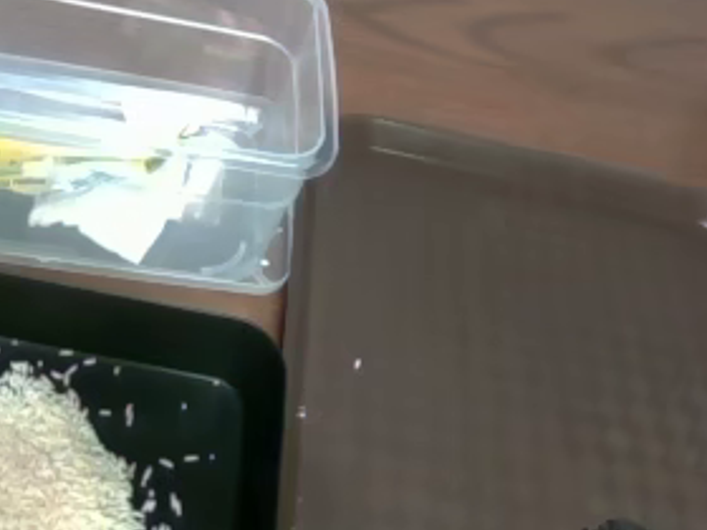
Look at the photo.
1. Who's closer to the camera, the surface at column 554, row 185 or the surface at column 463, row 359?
The surface at column 463, row 359, it seems.
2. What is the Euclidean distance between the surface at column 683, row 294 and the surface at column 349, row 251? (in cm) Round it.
Just about 20cm.
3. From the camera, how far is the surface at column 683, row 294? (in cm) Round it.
It's roughly 51cm from the lens.
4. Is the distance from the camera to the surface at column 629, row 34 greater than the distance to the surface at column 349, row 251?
yes
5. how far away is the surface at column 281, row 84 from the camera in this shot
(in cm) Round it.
The camera is 43cm from the surface at column 281, row 84.
